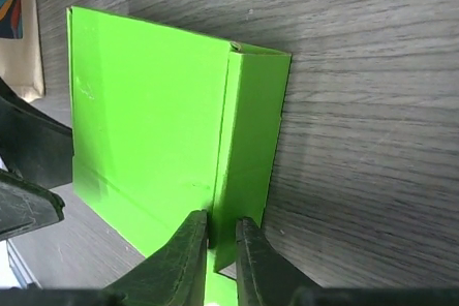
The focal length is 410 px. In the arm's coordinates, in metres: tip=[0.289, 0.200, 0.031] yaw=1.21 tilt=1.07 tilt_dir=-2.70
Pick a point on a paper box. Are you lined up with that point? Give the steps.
Paper box: pixel (176, 108)
Where the gripper would land if it went straight down: (260, 211)
Offset right in the picture ~ -0.014 m
Offset up in the picture ~ 0.041 m
Picture right, in the arm's axes = (cos(yaw), sin(yaw)) = (cos(1.21), sin(1.21)) = (0.353, 0.936)
Picture up, in the arm's axes = (-sin(yaw), cos(yaw)) = (-0.936, 0.353)
Move = offset right * picture right + offset up * picture up = -0.014 * (0.353, 0.936) + 0.041 * (-0.936, 0.353) = (-0.043, 0.001) m
Goal = tip + move = (0.289, 0.200) + (-0.043, 0.001) = (0.246, 0.201) m
Distance to move = sqrt((-0.043)**2 + 0.001**2) = 0.043 m
Lined up (within 0.02 m)? 0.043 >= 0.02, so no
